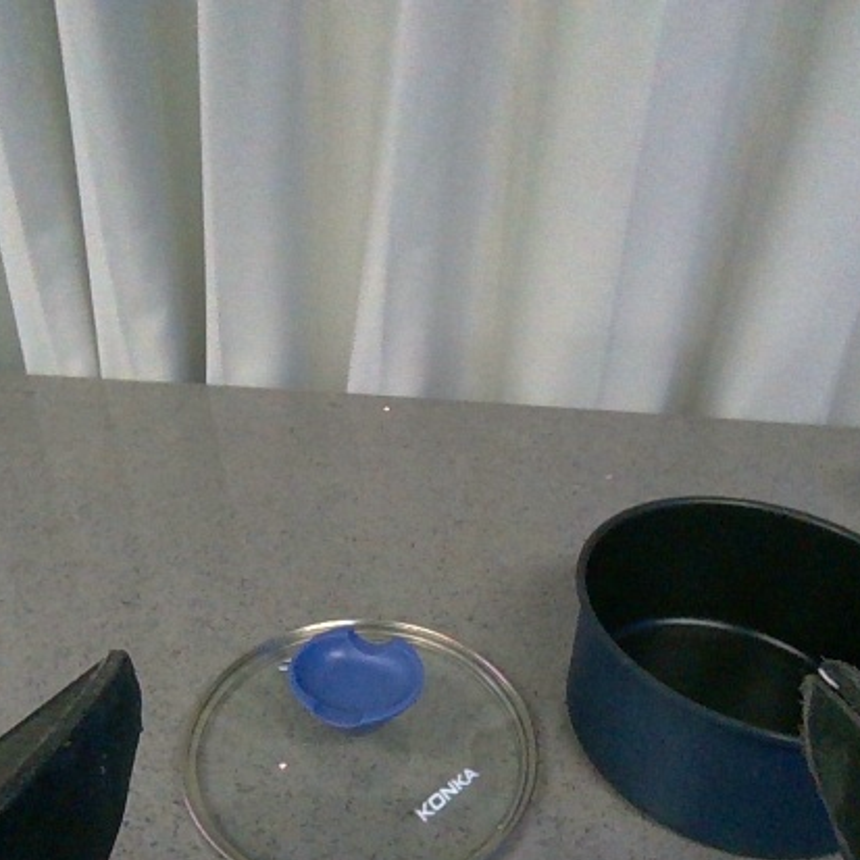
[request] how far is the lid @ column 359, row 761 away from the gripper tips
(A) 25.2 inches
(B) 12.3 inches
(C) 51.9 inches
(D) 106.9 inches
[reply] B
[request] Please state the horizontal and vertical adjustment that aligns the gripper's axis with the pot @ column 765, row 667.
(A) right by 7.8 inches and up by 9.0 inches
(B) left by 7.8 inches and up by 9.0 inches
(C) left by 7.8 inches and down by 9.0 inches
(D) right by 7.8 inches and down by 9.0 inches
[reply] D
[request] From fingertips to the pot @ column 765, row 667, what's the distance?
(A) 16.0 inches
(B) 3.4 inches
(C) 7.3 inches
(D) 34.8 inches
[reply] A
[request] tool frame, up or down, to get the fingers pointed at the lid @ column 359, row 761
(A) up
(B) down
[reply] B
